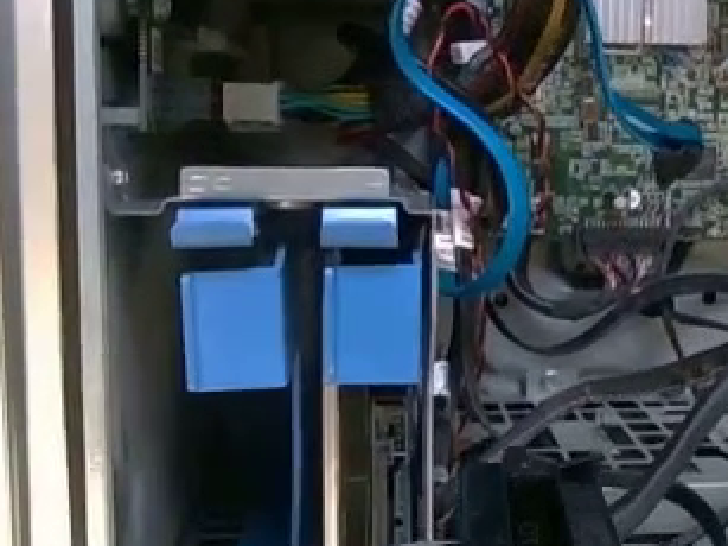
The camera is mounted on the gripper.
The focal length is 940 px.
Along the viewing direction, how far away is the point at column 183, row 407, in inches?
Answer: Depth: 11.5 in.
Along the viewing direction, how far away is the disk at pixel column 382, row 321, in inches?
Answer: Depth: 8.0 in.
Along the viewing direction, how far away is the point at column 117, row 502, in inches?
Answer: Depth: 8.1 in.
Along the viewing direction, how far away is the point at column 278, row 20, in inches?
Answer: Depth: 12.6 in.
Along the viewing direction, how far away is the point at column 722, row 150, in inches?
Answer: Depth: 13.2 in.
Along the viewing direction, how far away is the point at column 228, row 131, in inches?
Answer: Depth: 9.9 in.
